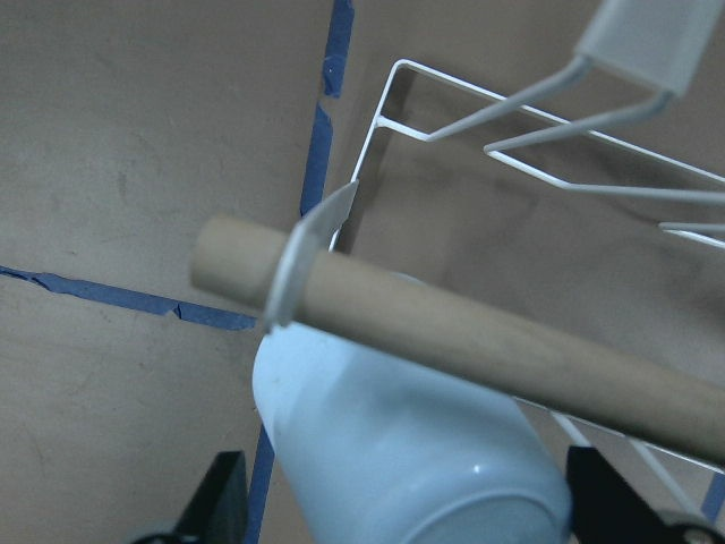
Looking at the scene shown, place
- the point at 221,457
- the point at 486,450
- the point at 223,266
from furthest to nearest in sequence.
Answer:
the point at 221,457, the point at 486,450, the point at 223,266

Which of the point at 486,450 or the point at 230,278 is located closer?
the point at 230,278

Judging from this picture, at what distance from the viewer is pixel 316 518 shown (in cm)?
12.7

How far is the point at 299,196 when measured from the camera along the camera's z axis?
10.04 inches

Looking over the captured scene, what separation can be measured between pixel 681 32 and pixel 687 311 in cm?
20.0

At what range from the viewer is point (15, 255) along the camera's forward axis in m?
0.271

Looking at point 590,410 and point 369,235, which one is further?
point 369,235

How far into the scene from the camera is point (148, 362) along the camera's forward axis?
0.916 feet

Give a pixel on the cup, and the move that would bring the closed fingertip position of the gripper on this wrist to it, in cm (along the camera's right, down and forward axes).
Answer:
(397, 452), offset (-0.5, -1.9, -4.3)

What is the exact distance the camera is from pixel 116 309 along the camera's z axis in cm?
27.4

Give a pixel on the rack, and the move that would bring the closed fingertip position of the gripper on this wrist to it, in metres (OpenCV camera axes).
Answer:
(500, 103), offset (0.049, -0.135, 0.079)

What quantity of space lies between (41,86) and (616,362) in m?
0.279

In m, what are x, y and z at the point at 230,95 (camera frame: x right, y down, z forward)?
(-0.065, -0.082, 0.247)

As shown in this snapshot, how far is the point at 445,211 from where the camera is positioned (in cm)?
25.1

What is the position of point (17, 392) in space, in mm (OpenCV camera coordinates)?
(-194, 69, 288)

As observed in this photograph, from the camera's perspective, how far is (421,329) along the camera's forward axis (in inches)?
3.23

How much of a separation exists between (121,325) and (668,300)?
0.277 m

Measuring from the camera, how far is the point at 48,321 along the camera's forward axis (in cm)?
27.7

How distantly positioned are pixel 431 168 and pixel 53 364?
0.742ft
